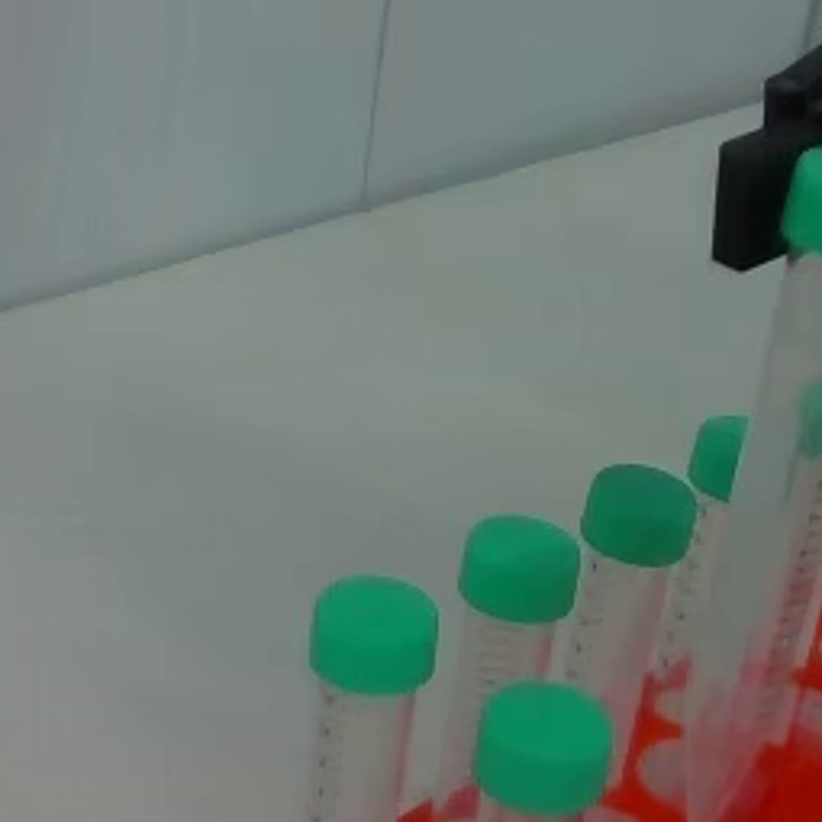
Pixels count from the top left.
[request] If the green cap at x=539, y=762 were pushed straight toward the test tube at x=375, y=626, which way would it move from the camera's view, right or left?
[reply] left
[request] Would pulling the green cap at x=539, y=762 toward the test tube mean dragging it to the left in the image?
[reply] yes
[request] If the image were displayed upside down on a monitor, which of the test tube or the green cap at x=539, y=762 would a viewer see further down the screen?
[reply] the test tube
